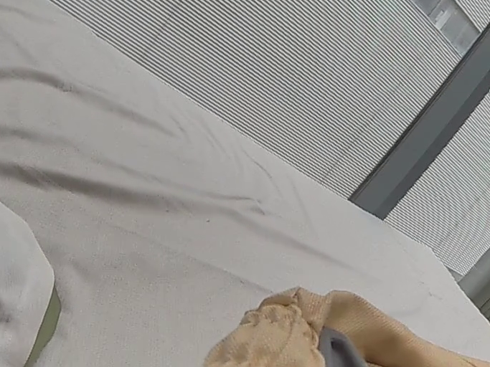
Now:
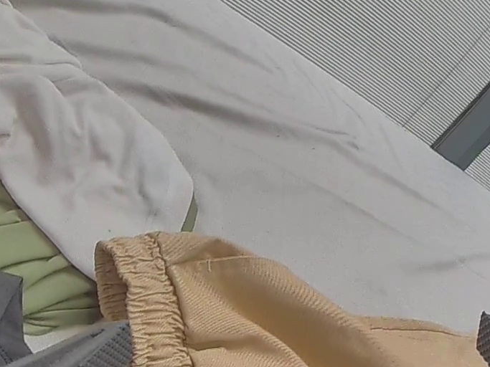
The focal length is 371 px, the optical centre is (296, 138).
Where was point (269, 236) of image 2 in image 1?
[144, 330]
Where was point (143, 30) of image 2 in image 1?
[28, 98]
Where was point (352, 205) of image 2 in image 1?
[248, 281]
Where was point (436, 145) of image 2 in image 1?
[355, 195]
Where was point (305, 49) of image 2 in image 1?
[216, 105]
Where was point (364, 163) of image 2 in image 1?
[267, 230]
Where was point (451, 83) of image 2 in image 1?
[366, 134]
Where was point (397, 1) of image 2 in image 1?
[309, 56]
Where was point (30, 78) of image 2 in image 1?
out of view
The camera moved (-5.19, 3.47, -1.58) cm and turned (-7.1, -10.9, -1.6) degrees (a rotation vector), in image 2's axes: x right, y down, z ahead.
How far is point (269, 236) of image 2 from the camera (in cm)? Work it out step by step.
Same point in image 1: (144, 330)
Lens distortion: too large to triangulate
Depth ≈ 34.2 cm
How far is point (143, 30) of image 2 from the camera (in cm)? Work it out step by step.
Same point in image 1: (28, 98)
Lens distortion: too large to triangulate
Depth ≈ 49.4 cm
